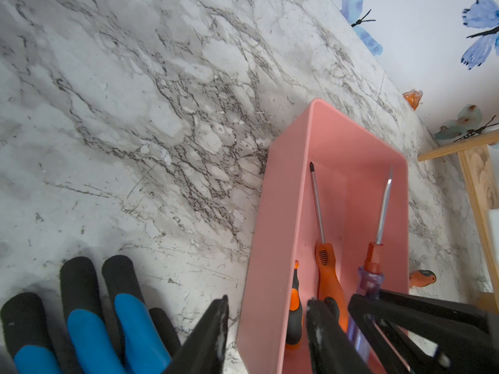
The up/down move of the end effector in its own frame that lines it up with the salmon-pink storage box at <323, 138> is 3 cm up.
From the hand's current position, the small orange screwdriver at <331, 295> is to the right.
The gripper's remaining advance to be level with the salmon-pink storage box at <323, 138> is 17 cm.
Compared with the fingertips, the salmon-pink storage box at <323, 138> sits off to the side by 6 cm to the right.
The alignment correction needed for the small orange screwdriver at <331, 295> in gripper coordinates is 7 cm to the right and 11 cm down.
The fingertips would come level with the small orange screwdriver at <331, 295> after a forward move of 10 cm.
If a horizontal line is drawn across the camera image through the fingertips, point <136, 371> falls below it.
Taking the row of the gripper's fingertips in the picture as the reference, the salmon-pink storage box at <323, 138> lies above it.
